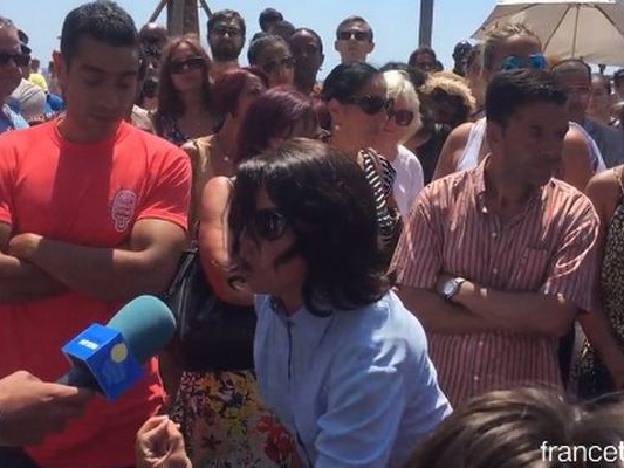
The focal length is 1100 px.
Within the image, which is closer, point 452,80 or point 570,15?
point 452,80

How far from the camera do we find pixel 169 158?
3293mm

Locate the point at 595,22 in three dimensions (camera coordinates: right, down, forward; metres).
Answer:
(2.19, -1.63, 8.51)

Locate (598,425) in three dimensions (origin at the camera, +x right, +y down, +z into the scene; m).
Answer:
(0.33, 0.22, 1.28)

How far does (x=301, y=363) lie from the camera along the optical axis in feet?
8.28

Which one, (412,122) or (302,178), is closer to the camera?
(302,178)

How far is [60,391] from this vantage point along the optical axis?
7.48ft

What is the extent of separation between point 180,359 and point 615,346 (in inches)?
57.9

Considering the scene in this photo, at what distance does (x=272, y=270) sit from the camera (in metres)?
2.52

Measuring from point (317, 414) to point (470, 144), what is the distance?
2.49 meters

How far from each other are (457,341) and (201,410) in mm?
855

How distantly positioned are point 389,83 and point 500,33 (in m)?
0.63

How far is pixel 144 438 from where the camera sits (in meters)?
2.49

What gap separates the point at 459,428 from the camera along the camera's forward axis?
53.4 inches

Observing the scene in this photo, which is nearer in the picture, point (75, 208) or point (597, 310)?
point (75, 208)

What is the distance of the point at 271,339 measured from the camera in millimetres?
2677

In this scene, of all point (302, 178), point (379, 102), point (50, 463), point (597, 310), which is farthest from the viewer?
point (379, 102)

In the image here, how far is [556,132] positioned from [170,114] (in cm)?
237

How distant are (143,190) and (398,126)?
2.31 m

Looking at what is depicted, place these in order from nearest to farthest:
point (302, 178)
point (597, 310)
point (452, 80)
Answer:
point (302, 178) → point (597, 310) → point (452, 80)

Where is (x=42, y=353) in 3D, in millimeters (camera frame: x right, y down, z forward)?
(-745, 332, 3044)

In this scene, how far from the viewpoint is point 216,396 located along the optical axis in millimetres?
3569

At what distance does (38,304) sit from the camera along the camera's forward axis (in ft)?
10.1
